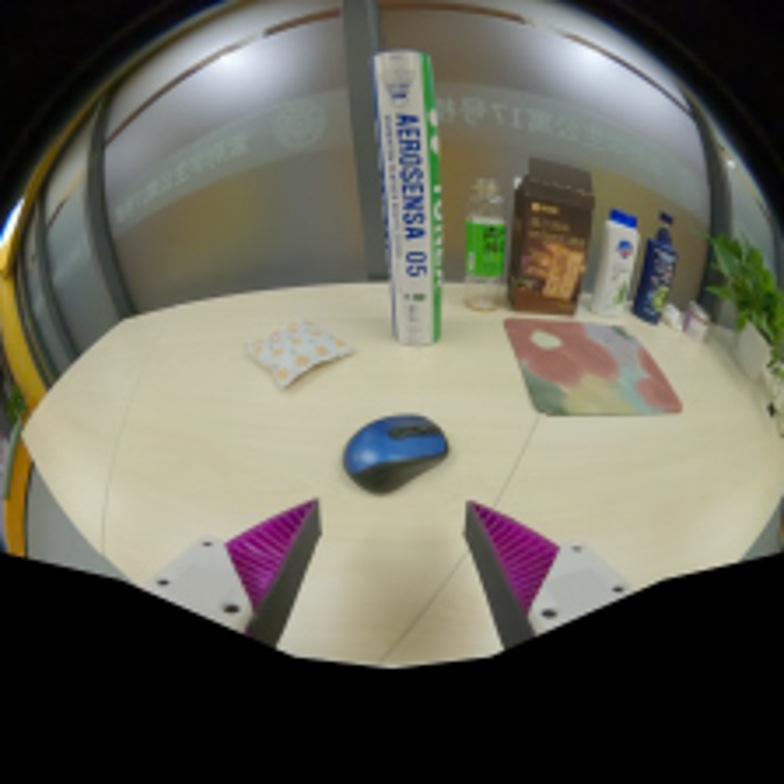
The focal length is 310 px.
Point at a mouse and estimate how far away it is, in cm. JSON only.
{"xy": [386, 453], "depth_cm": 23.8}
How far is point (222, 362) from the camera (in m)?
0.410
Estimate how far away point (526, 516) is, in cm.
21.7
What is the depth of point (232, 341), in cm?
45.4
